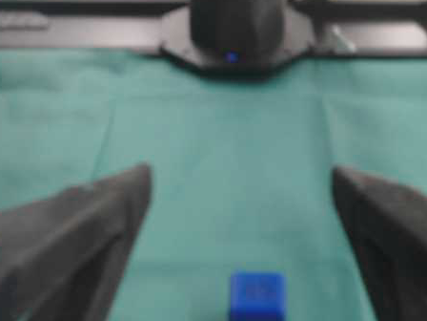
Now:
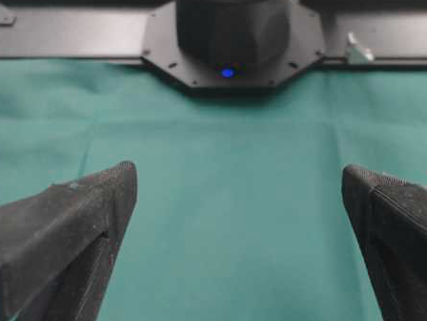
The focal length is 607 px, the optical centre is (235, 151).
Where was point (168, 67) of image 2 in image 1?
[182, 52]
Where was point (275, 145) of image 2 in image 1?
[273, 111]
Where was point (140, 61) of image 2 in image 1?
[158, 50]
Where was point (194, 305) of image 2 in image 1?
[206, 218]
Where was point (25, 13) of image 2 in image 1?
[58, 20]
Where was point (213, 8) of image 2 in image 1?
[220, 1]
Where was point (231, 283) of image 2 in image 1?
[236, 203]
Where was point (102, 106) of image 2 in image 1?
[125, 84]
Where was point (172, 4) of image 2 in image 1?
[185, 8]
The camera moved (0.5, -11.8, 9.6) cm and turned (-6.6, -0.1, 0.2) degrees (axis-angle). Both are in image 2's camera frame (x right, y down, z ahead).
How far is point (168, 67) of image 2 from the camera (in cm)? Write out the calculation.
Same point in image 1: (182, 52)
Lens distortion: small
With the camera's turn undone = (182, 52) rotated by (6.6, 0.1, -0.2) degrees = (181, -21)
Shift in y = -21 - 67 = -88 px
Pixels from centre = -21 - 151 = -172 px
Depth = (focal length * move down - pixels from centre * move ahead) / shift = (607 * (-11.8) - (-172) * 9.6) / (-88) = (-7162.6 - (-1651.2)) / (-88) = -5511.4 / (-88) = 62.6 cm
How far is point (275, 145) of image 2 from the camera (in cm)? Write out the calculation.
Same point in image 1: (273, 111)
Lens distortion: small
With the camera's turn undone = (273, 111) rotated by (6.6, 0.1, -0.2) degrees = (274, 40)
Shift in y = 40 - 145 = -105 px
Pixels from centre = 40 - 151 = -111 px
Depth = (focal length * move down - pixels from centre * move ahead) / shift = (607 * (-11.8) - (-111) * 9.6) / (-105) = (-7162.6 - (-1065.6)) / (-105) = -6097 / (-105) = 58.1 cm
